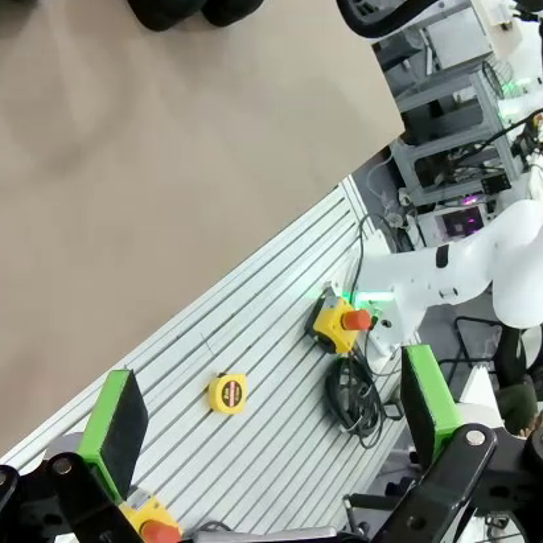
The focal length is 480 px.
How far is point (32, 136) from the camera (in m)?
0.411
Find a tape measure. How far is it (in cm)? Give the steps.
Location: (229, 390)
Edges: (227, 374), (227, 414)
Apparent size = 414 - 374 = 40 px
True size ≈ 5.9 cm
Distance = focal length · true size / apparent size = 480 · 5.9 / 40 = 70.8 cm
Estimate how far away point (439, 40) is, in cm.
377.9
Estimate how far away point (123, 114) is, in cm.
49.0
